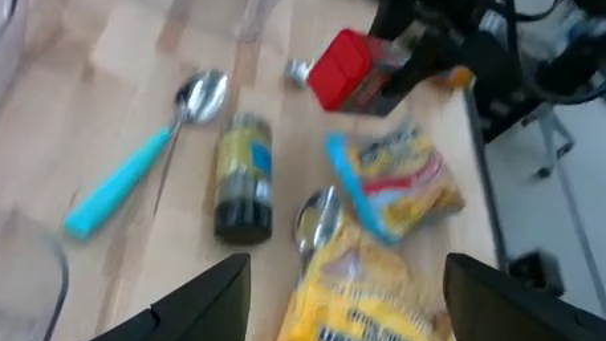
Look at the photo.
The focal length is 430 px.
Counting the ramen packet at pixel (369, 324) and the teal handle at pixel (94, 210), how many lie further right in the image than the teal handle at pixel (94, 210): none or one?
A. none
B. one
B
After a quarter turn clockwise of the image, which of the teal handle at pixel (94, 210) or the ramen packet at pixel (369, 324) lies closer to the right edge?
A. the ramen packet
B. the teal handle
B
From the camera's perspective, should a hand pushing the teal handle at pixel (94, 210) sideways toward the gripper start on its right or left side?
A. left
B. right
A
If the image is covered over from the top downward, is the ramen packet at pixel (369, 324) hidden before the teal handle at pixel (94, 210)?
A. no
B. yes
A
